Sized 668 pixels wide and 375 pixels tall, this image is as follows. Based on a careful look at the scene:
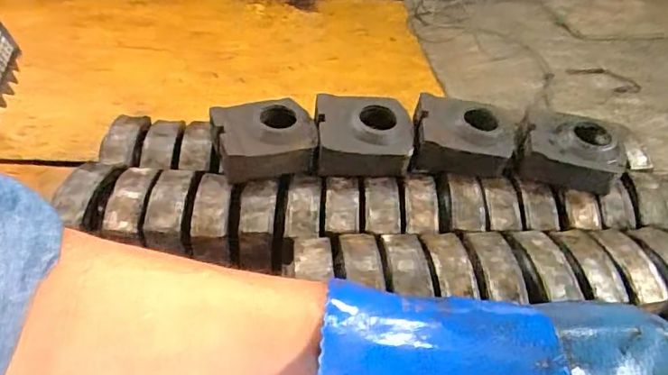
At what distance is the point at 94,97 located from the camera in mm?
1548

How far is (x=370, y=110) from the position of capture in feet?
3.38

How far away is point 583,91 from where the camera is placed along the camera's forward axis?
5.444 feet

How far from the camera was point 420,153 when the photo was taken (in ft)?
3.25

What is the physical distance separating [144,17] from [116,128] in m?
0.96

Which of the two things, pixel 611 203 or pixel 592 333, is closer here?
pixel 592 333

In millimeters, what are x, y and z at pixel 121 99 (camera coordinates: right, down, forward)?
(-626, -259, 1527)

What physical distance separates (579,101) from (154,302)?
163.1 centimetres

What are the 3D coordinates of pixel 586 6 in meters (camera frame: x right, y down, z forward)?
(1.031, -0.740, 2.120)

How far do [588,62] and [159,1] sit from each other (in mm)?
1587

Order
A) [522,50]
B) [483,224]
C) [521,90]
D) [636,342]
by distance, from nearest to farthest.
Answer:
[636,342]
[483,224]
[521,90]
[522,50]

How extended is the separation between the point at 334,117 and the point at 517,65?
0.98 m

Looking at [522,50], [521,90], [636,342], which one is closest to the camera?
[636,342]

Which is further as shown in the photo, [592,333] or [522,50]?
[522,50]

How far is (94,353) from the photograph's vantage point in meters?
0.25

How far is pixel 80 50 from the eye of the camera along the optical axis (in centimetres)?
169.8

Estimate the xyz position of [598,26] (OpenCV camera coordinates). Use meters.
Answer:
(1.029, -0.628, 2.023)

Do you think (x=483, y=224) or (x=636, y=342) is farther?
(x=483, y=224)

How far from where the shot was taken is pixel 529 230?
94.9 centimetres

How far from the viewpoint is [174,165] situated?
3.414 ft

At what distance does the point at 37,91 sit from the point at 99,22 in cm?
40.4

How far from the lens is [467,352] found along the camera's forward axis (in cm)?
25.0

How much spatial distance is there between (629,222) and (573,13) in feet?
4.53
